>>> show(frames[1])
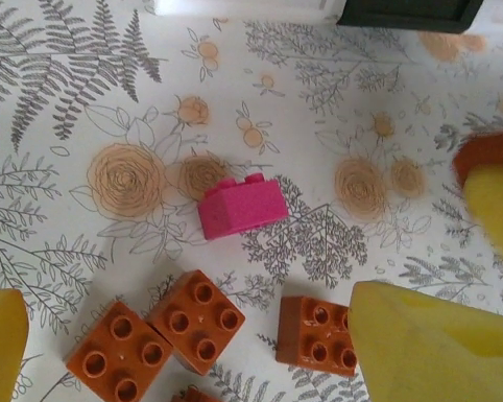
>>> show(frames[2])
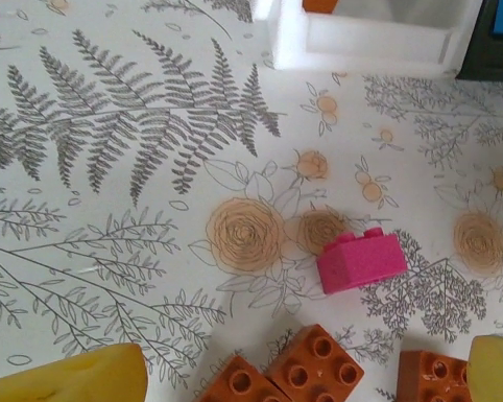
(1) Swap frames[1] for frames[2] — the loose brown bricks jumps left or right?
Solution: right
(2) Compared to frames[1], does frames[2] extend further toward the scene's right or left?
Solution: left
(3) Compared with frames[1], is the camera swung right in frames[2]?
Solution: no
